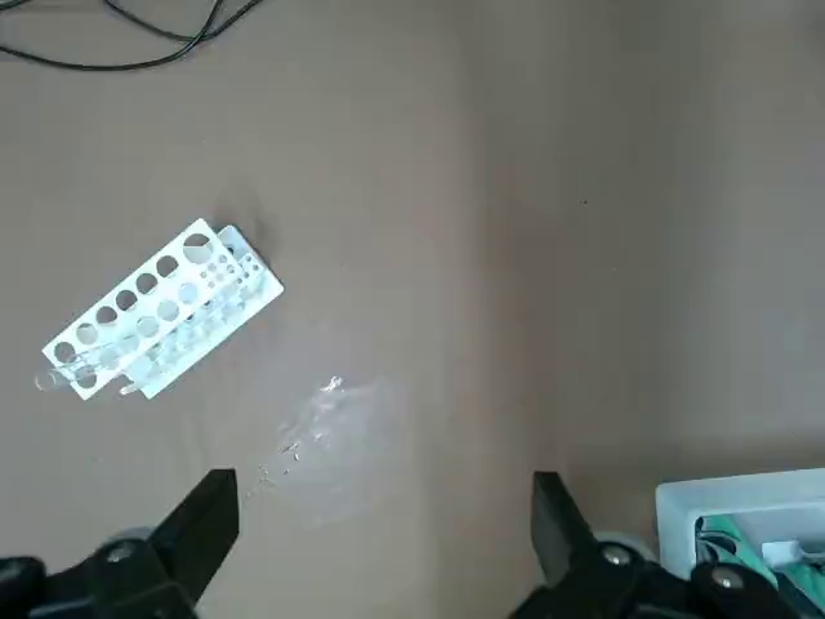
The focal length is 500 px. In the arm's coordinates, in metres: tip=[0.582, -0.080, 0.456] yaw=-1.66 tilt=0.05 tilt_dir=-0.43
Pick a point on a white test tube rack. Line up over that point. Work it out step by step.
White test tube rack: at (157, 314)
Spot straight below the gripper: (408, 327)
Offset right in the picture ≈ -0.253 m
Offset up in the picture ≈ 0.027 m
Picture right, in the arm's axes = (cos(yaw), sin(yaw)) = (cos(-1.66), sin(-1.66)) = (-0.089, -0.996)
Picture up, in the arm's axes = (-sin(yaw), cos(yaw)) = (0.996, -0.089)
Move = offset right × picture right + offset up × picture up = -0.253 × (-0.089, -0.996) + 0.027 × (0.996, -0.089) = (0.049, 0.250) m
Target = tip + move = (0.582, -0.080) + (0.049, 0.250) = (0.631, 0.170) m
Distance to move = √(0.049² + 0.250²) = 0.255 m
Lined up already (within 0.02 m)? 0.255 ≥ 0.02, so no
